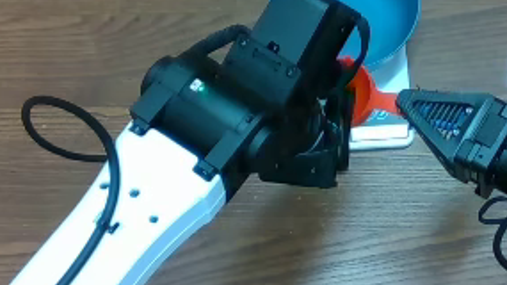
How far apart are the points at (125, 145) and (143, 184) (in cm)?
2.6
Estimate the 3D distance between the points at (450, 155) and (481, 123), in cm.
3.6
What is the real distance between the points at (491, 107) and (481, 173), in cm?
6.6
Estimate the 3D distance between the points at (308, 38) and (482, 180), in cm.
21.1
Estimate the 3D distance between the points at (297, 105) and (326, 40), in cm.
5.7
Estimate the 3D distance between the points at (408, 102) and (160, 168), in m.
0.301
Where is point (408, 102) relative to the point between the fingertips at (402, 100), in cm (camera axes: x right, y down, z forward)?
0.4, 0.2, -0.6
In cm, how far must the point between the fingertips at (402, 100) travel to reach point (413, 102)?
1.2
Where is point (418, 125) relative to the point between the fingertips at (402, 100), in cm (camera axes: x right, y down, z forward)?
1.2, 2.2, -1.8
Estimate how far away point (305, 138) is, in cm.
58.9
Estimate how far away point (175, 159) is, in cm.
45.1
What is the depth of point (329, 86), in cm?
63.5
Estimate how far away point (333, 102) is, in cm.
63.3
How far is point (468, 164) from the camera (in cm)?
62.8
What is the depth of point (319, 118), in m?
0.604
